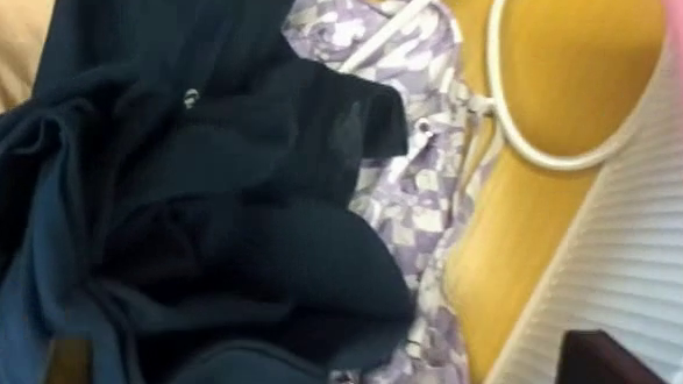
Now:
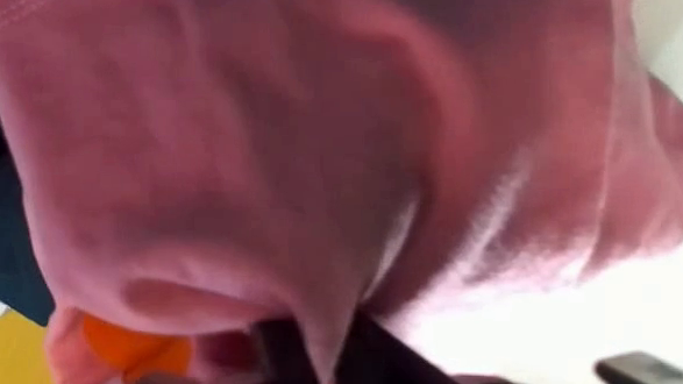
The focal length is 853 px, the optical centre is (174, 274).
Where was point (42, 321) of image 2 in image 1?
out of view
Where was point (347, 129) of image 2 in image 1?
out of view
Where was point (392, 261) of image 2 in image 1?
out of view
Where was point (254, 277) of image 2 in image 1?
out of view
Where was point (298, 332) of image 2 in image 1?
out of view
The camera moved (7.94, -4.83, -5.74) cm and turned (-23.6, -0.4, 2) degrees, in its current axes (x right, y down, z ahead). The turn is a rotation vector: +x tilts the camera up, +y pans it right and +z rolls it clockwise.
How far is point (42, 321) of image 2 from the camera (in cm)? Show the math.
In image 1: out of view, so can't triangulate
Depth ≈ 42.7 cm
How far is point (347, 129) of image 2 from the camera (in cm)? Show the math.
In image 1: out of view, so can't triangulate
Depth ≈ 15.9 cm
